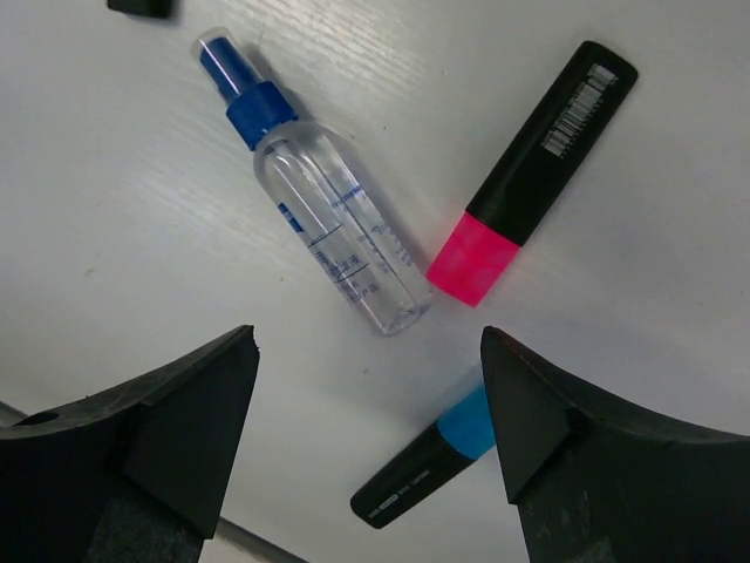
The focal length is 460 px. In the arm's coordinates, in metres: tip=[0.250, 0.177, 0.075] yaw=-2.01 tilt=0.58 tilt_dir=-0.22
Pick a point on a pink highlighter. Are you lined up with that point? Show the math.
Pink highlighter: pixel (579, 104)
Spot straight below the gripper: (385, 297)
Gap right in the image ≈ 0.068 m
Gap up in the image ≈ 0.073 m
Image right, in the arm's axes = (cos(yaw), sin(yaw)) = (cos(-2.01), sin(-2.01)) = (-0.425, -0.905)
Image up, in the arm's axes = (-sin(yaw), cos(yaw)) = (0.905, -0.425)
Move = gap right * image right + gap up * image up = 0.068 * (-0.425, -0.905) + 0.073 * (0.905, -0.425) = (0.037, -0.093) m
New position = tip + move = (0.250, 0.177) + (0.037, -0.093) = (0.287, 0.084) m
Distance to move = sqrt(0.037^2 + (-0.093)^2) = 0.100 m
Lined up (within 0.02 m)? 0.100 >= 0.02, so no
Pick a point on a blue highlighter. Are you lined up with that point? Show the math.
Blue highlighter: pixel (462, 434)
Spot straight below the gripper: (385, 297)
Gap right in the image ≈ 0.035 m
Gap up in the image ≈ -0.069 m
Image right, in the arm's axes = (cos(yaw), sin(yaw)) = (cos(-2.01), sin(-2.01)) = (-0.425, -0.905)
Image up, in the arm's axes = (-sin(yaw), cos(yaw)) = (0.905, -0.425)
Move = gap right * image right + gap up * image up = 0.035 * (-0.425, -0.905) + (-0.069) * (0.905, -0.425) = (-0.077, -0.002) m
New position = tip + move = (0.250, 0.177) + (-0.077, -0.002) = (0.173, 0.175) m
Distance to move = sqrt((-0.077)^2 + (-0.002)^2) = 0.077 m
Lined up (within 0.02 m)? 0.077 >= 0.02, so no
